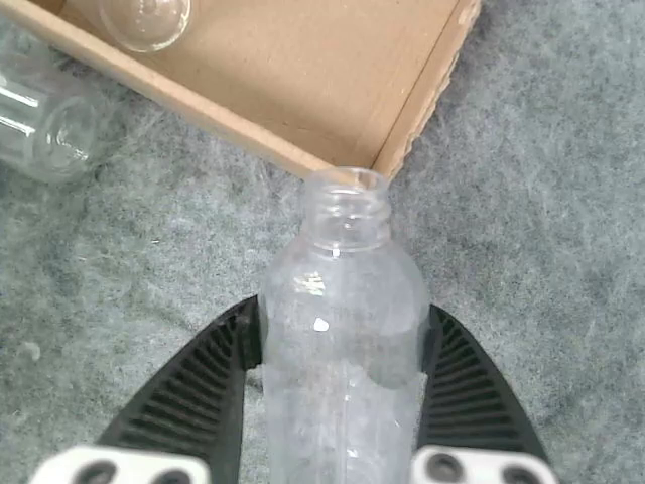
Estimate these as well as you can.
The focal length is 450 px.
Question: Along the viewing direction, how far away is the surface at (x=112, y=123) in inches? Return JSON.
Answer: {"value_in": 7.9}

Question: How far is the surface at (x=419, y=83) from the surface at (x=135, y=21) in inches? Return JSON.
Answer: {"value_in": 5.0}

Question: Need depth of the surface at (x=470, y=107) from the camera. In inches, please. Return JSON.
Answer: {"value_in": 8.3}

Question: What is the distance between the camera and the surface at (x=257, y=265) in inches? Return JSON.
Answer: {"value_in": 8.1}

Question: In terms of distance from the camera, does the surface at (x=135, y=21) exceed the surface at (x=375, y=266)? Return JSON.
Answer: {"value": true}

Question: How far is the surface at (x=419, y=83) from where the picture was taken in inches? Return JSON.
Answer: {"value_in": 7.6}

